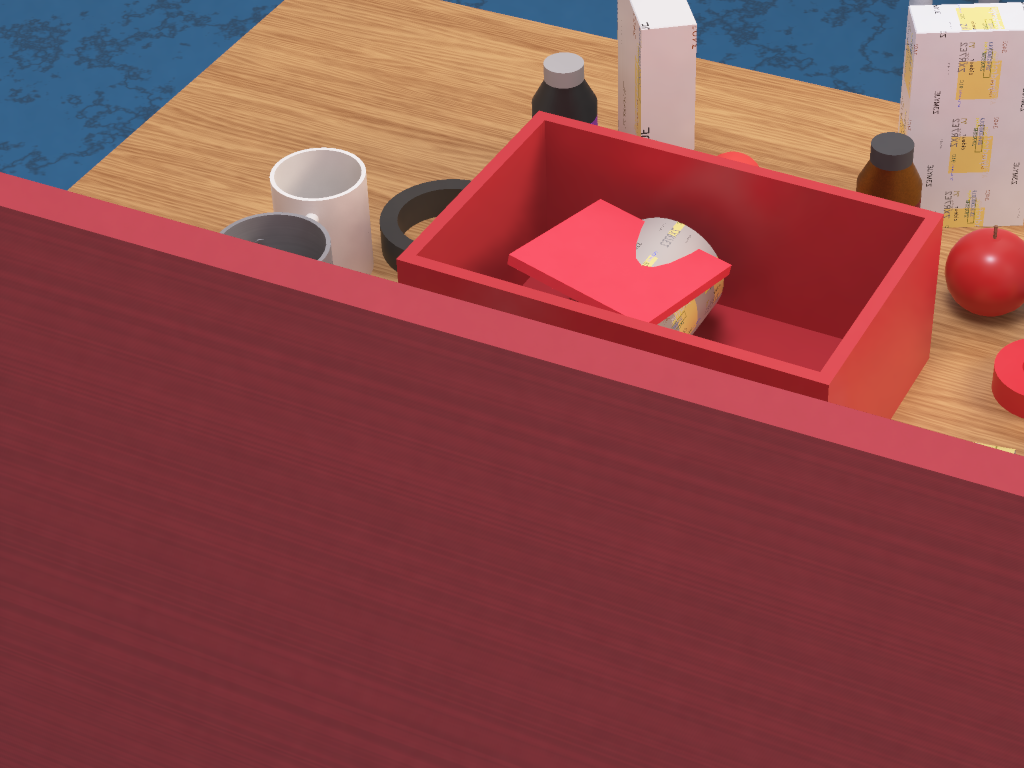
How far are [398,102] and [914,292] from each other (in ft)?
1.77

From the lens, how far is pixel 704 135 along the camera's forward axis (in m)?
1.83

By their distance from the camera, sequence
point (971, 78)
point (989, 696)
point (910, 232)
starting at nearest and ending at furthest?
point (989, 696) → point (910, 232) → point (971, 78)

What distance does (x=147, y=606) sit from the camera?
1.04 meters

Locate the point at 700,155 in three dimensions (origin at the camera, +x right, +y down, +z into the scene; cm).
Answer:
(12.9, -15.6, 159.1)

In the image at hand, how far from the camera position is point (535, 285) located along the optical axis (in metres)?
1.68

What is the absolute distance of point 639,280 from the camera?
1540mm

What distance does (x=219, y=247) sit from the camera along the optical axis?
901mm

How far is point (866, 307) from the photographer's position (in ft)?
4.76

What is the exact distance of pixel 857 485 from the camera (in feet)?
2.64

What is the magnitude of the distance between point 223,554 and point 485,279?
1.713ft

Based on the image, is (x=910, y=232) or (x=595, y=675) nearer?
(x=595, y=675)

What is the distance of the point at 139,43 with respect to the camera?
334.8 cm

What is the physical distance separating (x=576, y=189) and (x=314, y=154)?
0.19 metres

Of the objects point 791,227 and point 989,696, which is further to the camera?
point 791,227

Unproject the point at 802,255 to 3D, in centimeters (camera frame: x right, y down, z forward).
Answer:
(19.9, -8.8, 159.2)

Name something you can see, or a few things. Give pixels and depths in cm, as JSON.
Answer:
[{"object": "box", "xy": [966, 110], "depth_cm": 165.9}]

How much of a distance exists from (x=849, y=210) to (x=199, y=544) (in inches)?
26.94
